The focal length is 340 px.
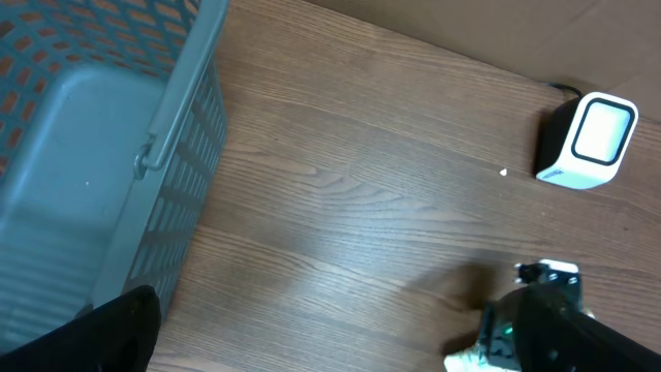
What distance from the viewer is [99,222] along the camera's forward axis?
44.0 cm

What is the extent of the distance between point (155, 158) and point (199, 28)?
90 millimetres

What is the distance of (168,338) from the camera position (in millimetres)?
430

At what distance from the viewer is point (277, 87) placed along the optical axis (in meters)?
0.502

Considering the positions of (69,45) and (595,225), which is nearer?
(69,45)

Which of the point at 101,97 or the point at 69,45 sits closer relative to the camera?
the point at 69,45

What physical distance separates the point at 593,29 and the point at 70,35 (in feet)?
2.160

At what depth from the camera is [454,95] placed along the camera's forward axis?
1.764ft

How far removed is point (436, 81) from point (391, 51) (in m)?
0.086

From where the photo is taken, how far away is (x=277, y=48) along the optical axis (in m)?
0.512

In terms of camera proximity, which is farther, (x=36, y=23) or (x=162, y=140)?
(x=36, y=23)

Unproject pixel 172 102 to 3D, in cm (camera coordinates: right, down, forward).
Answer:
(-9.6, -5.1, 20.2)

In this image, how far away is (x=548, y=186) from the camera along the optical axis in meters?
0.535

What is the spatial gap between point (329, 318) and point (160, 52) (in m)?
0.402

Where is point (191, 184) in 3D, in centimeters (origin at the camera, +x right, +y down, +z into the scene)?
(-14.6, -0.3, 34.9)

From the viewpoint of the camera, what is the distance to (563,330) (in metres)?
0.069

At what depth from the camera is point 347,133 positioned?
19.86 inches
